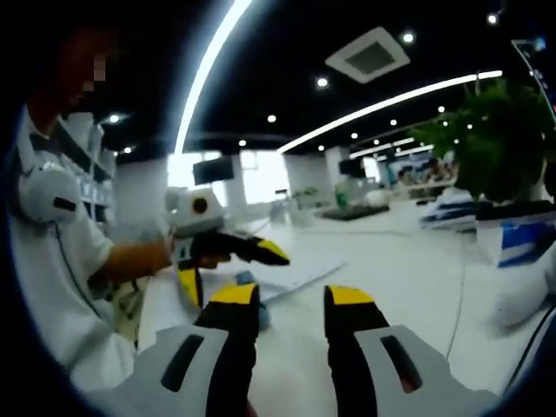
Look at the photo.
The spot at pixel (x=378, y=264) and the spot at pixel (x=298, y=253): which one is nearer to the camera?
Closer: the spot at pixel (x=378, y=264)
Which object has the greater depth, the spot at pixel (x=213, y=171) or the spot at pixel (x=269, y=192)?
The farther one is the spot at pixel (x=269, y=192).
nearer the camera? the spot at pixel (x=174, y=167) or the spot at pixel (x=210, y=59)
The spot at pixel (x=210, y=59) sits closer.
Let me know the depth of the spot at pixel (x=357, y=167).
4.08 meters.
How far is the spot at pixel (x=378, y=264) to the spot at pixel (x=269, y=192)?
roughly 5.01 meters
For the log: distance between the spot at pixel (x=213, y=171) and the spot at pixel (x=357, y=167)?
I'd say 3.20 meters.
